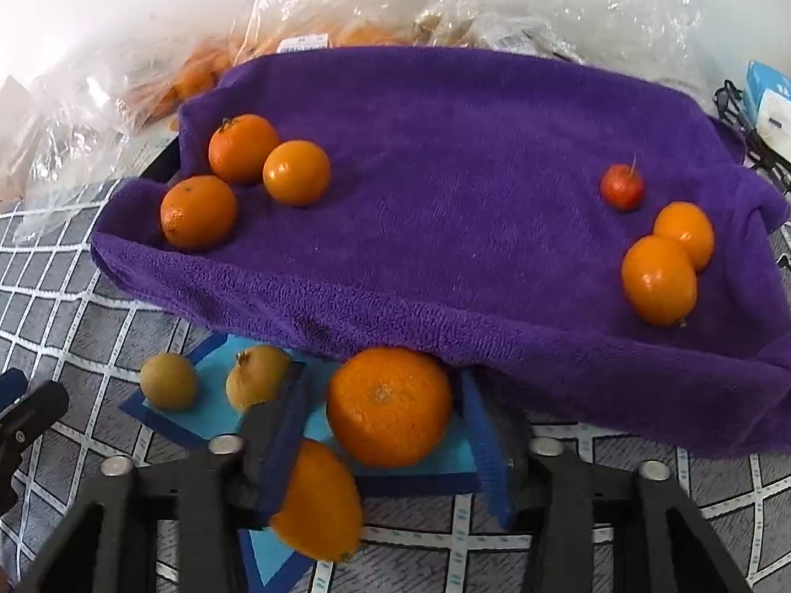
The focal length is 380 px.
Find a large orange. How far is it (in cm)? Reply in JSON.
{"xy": [390, 405], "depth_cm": 10.1}
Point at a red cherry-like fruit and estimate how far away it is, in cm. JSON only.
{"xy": [622, 187], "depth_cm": 15.2}
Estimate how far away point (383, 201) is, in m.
0.181
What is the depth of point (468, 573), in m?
0.090
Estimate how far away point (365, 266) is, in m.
0.159
